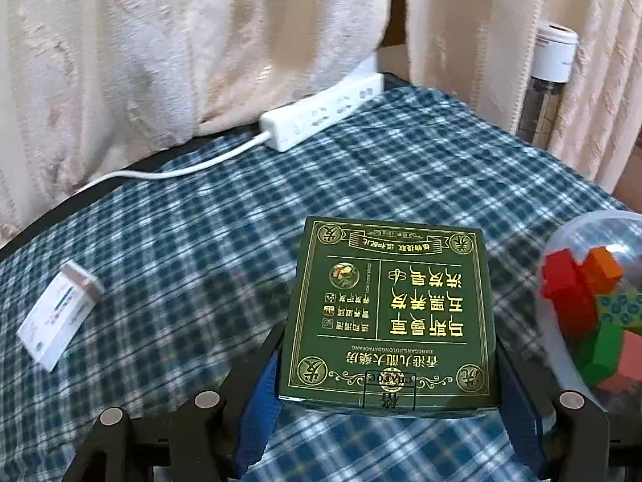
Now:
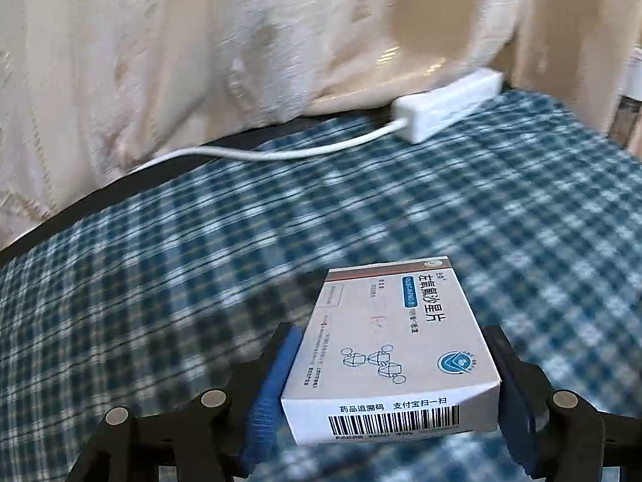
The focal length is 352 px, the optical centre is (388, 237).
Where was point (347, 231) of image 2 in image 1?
[201, 233]
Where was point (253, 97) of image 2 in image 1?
[150, 127]
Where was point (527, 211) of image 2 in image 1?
[357, 205]
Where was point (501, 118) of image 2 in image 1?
[377, 117]
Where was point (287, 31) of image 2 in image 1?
[161, 73]
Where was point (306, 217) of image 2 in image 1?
[176, 223]
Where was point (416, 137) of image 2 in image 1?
[281, 146]
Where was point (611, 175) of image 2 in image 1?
[477, 161]
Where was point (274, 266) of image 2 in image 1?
[147, 262]
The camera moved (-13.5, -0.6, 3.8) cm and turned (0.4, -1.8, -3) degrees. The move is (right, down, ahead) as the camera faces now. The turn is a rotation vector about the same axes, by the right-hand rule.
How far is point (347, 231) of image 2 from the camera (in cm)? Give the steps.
Match in image 1: (201, 233)
Lens distortion: too large to triangulate
Estimated depth ≈ 26.2 cm
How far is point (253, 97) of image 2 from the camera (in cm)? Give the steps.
Match in image 1: (150, 127)
Lens distortion: too large to triangulate
Estimated depth ≈ 30.8 cm
